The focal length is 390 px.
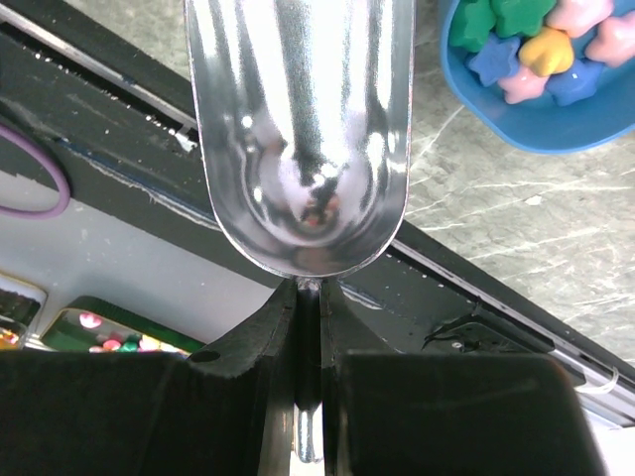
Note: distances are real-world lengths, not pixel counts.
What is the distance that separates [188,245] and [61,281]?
0.641 feet

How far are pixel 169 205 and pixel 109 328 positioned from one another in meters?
0.287

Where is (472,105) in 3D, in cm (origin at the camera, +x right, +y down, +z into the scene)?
(6.4, -5.7, 16.8)

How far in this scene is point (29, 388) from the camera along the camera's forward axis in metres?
0.031

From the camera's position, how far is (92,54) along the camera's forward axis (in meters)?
0.224

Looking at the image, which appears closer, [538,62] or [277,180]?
[277,180]

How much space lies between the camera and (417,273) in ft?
1.104

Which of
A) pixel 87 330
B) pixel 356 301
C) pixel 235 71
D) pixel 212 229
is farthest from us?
pixel 87 330

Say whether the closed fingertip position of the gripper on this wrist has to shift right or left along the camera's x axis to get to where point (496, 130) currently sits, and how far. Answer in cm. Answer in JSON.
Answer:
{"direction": "right", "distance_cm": 8.3}

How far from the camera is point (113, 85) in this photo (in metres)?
0.240

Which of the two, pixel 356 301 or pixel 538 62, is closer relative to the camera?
pixel 538 62

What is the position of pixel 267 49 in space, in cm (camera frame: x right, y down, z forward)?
(-1.4, -4.7, 9.8)

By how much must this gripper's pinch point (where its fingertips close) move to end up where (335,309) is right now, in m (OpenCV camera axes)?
(0.008, 0.002, -0.043)

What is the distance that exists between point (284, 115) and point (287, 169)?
0.015 m

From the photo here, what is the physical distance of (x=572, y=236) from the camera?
0.282 m

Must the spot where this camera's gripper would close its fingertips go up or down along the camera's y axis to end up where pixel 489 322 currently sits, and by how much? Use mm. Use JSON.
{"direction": "down", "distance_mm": 67}

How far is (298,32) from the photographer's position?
0.316 feet

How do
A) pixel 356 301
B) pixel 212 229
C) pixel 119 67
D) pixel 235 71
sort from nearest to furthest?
pixel 235 71 → pixel 119 67 → pixel 212 229 → pixel 356 301

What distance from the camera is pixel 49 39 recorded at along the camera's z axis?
0.726 ft

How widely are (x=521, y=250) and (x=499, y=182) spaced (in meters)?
0.076

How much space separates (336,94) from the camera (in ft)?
0.344

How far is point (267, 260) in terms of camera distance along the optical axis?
0.374ft

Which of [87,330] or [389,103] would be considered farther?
[87,330]

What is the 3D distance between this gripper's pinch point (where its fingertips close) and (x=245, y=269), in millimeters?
221

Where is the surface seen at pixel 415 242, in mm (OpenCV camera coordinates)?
(73, 5, 315)

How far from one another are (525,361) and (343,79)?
8.8 centimetres

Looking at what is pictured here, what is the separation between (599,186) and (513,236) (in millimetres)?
64
